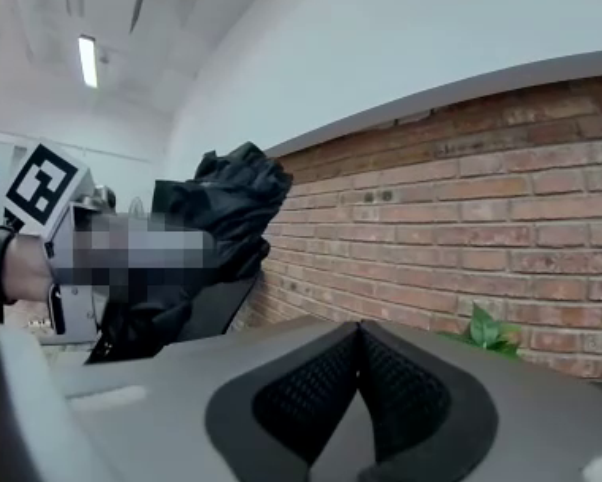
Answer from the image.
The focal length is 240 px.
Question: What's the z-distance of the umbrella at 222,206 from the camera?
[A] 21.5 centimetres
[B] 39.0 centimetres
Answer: [A]

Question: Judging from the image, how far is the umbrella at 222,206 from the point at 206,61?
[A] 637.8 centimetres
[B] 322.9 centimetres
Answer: [B]

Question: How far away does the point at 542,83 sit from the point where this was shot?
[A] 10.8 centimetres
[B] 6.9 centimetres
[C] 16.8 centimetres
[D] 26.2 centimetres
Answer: [D]

